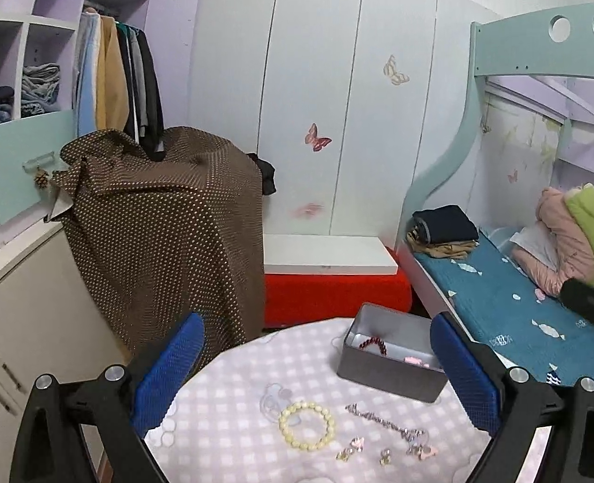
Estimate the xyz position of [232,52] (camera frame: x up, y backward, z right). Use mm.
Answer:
(849, -1075, -309)

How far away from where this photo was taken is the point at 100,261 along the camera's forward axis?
0.678 m

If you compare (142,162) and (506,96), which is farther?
(506,96)

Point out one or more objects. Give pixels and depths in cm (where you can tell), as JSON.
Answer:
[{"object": "pale yellow bead bracelet", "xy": [306, 425]}, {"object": "brown dotted cloth", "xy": [162, 232], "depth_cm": 63.1}, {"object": "grey metal tin", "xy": [382, 377], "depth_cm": 32.1}, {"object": "round checked table", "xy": [233, 438], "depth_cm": 26.4}, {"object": "dark red bead bracelet", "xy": [373, 344]}, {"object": "silver chain", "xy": [382, 421]}]

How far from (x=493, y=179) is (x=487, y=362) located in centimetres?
172.7

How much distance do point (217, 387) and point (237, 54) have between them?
128.5 cm

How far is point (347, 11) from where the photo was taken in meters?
0.997

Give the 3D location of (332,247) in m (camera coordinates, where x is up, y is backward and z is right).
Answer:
(-0.029, -1.377, 0.172)

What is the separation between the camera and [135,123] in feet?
2.967

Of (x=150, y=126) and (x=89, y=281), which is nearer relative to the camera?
(x=89, y=281)

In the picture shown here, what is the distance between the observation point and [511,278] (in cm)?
107.7

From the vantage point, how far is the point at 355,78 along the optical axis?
1152 mm

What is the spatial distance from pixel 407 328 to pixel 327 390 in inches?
5.79

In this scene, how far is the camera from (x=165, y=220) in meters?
0.620

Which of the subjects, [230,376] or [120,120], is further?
[120,120]

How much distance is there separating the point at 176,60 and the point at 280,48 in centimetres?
47.7

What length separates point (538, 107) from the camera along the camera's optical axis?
1.130m

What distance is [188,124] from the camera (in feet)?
3.958
